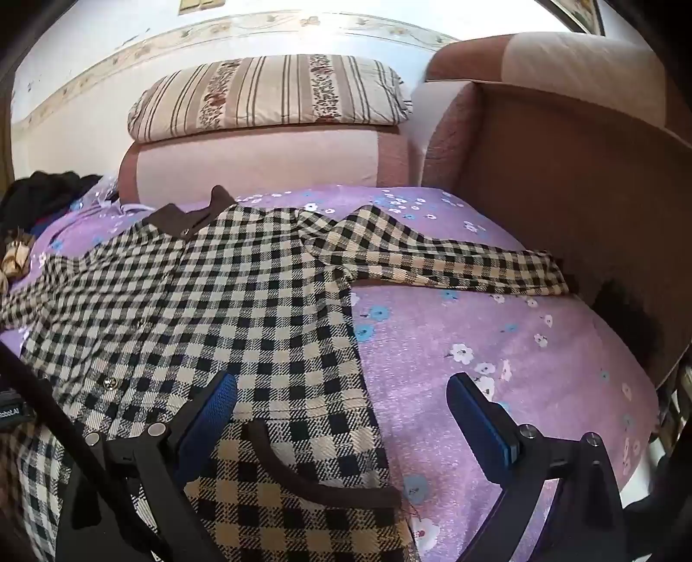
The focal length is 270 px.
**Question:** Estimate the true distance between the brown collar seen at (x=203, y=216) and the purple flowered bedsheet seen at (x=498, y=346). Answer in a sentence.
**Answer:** It's about 18.2 inches.

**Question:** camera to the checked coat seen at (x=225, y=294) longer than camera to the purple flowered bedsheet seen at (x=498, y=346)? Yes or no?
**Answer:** Yes

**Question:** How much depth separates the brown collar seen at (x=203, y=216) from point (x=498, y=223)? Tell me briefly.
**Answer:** 5.6 inches farther.

